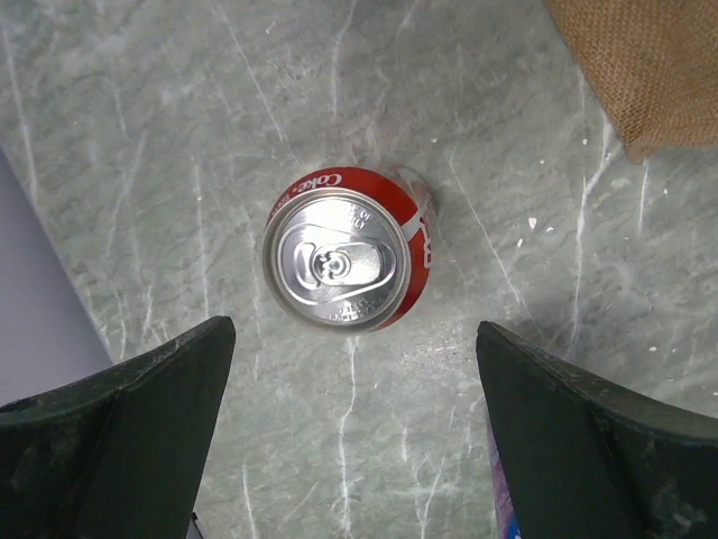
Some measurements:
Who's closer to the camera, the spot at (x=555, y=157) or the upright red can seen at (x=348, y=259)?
the upright red can seen at (x=348, y=259)
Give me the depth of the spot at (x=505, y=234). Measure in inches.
about 9.9 inches
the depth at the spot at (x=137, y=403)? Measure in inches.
about 3.4 inches
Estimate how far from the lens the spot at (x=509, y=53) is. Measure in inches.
about 8.9 inches
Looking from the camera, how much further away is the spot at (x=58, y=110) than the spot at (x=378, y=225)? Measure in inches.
about 5.4 inches
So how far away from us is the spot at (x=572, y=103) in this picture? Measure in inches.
about 8.9 inches
